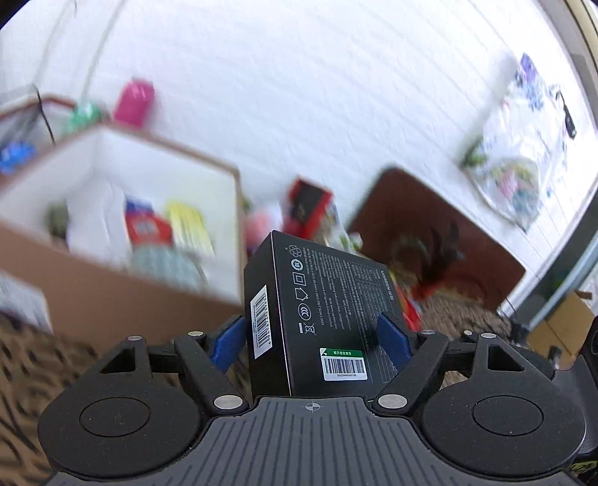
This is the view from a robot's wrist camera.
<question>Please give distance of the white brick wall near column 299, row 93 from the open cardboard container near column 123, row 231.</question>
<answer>0.379 m or so.</answer>
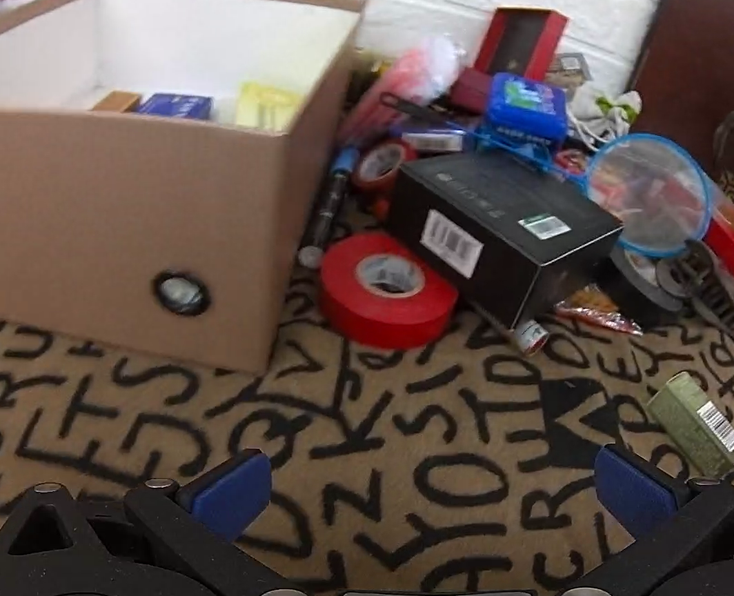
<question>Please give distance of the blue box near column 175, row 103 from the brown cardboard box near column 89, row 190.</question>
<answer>0.249 m or so.</answer>
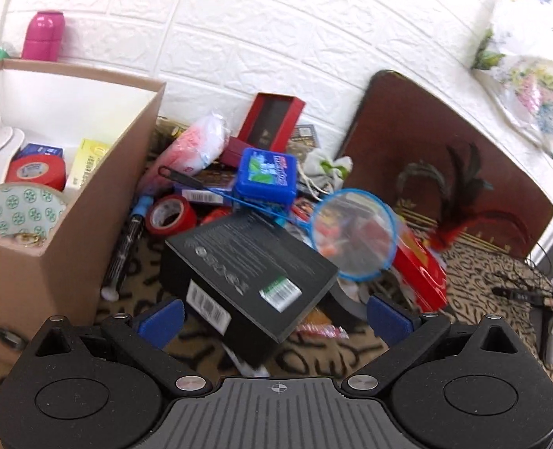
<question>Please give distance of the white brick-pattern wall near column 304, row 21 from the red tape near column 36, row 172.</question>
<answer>0.392 m or so.</answer>
